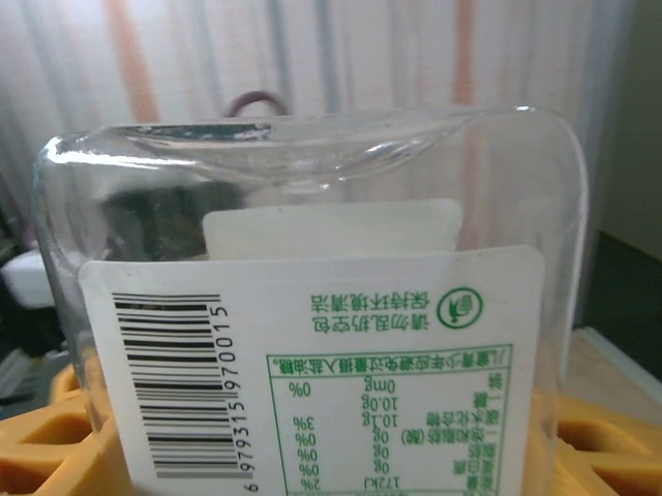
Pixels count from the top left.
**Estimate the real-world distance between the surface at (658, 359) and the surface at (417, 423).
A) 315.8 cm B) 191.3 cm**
B

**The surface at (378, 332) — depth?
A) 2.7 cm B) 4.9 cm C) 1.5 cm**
B

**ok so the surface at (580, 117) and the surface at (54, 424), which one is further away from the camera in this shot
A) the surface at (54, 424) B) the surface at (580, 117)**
B

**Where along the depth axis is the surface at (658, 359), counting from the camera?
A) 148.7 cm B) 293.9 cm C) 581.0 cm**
A

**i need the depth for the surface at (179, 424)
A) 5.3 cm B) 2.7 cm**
A

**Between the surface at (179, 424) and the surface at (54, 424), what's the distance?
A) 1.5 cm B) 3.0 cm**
B

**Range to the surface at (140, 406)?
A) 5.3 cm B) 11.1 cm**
A

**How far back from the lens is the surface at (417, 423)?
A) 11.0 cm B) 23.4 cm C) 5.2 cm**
C

